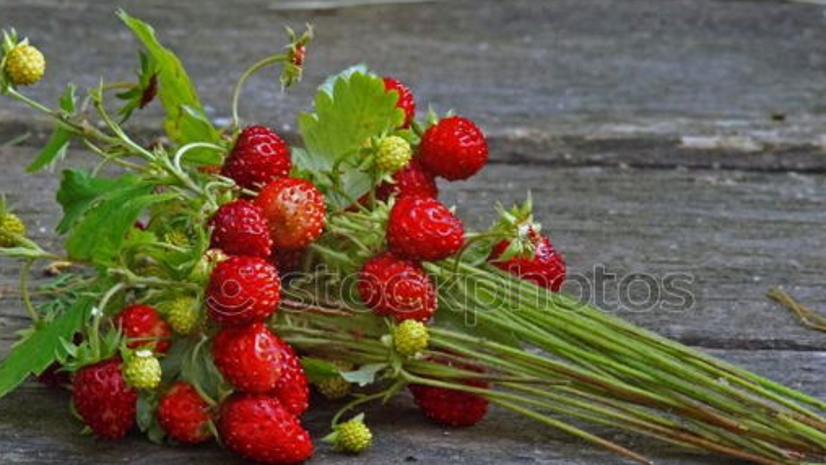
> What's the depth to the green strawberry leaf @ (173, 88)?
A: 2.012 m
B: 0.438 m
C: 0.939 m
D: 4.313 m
B
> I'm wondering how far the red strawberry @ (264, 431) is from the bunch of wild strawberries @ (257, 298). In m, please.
0.021 m
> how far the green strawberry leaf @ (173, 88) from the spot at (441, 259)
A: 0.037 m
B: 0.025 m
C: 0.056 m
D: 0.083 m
C
